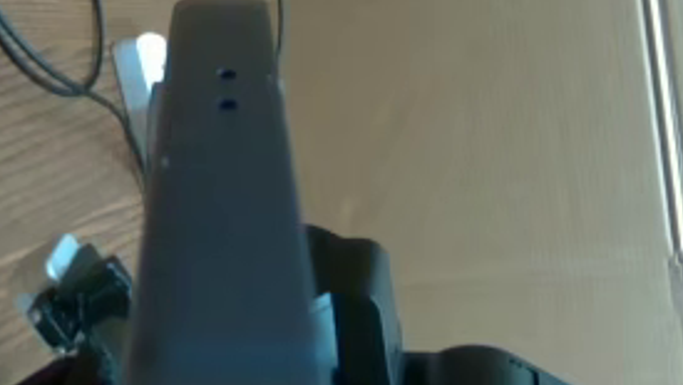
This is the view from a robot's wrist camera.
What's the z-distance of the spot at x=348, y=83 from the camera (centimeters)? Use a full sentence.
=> The z-distance from the camera to the spot at x=348, y=83 is 101.2 cm.
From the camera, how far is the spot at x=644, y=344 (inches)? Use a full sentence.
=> The spot at x=644, y=344 has a depth from the camera of 39.9 in.
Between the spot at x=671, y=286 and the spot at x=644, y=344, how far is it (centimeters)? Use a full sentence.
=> The distance of the spot at x=644, y=344 from the spot at x=671, y=286 is about 7.6 cm.
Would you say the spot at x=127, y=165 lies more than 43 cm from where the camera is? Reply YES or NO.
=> YES
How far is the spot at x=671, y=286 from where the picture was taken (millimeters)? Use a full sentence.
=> The spot at x=671, y=286 is at a depth of 994 mm.
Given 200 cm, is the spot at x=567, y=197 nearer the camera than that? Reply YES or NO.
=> YES
